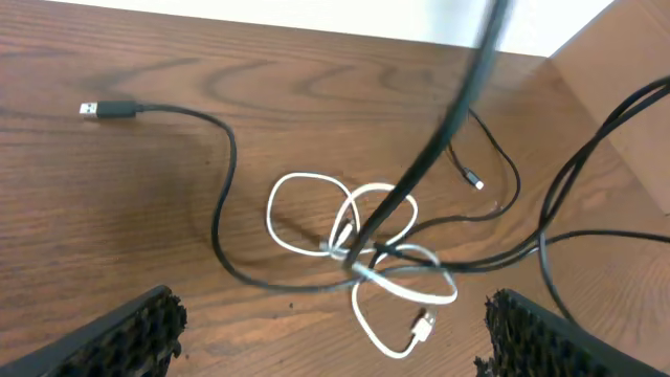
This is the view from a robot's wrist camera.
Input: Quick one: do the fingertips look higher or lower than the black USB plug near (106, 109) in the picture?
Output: Lower.
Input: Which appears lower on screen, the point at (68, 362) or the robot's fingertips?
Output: The point at (68, 362).
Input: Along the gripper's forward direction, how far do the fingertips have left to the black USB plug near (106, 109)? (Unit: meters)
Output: 0.213 meters.
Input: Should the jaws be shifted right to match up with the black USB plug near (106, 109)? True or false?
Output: False.
